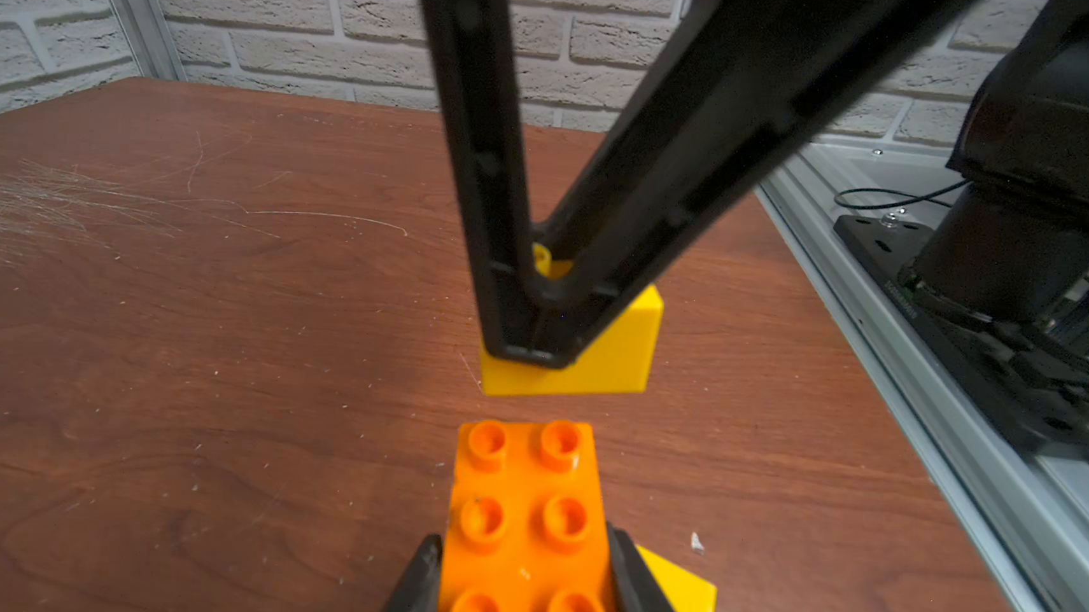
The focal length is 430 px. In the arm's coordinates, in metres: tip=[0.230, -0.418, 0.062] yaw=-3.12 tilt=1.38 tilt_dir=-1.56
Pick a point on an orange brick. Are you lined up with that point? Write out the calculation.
Orange brick: pixel (524, 537)
Where the gripper would land, going straight down: (528, 545)
Error right in the image ≈ -0.001 m
Error up in the image ≈ -0.001 m
Image right, in the arm's axes = (cos(yaw), sin(yaw)) = (cos(-3.12), sin(-3.12)) = (-1.000, -0.022)
Image up, in the arm's axes = (-sin(yaw), cos(yaw)) = (0.022, -1.000)
Move = error right · image right + error up · image up = -0.001 · (-1.000, -0.022) + (-0.001) · (0.022, -1.000) = (0.001, 0.001) m
Goal = tip + move = (0.230, -0.418) + (0.001, 0.001) = (0.231, -0.417) m
Distance to move = √(0.001² + 0.001²) = 0.001 m
Lined up (within 0.02 m)? 0.001 < 0.02, so yes
